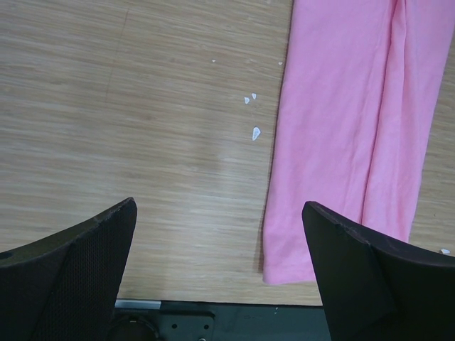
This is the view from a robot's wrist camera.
Q: A crop window starts centred on the image; to move it farther from the pinched pink cloth at pixel [365, 62], should it slide right or left?
A: Left
Q: To get the pinched pink cloth at pixel [365, 62] more centred, should the arm rotate the camera a bit right?
A: Yes
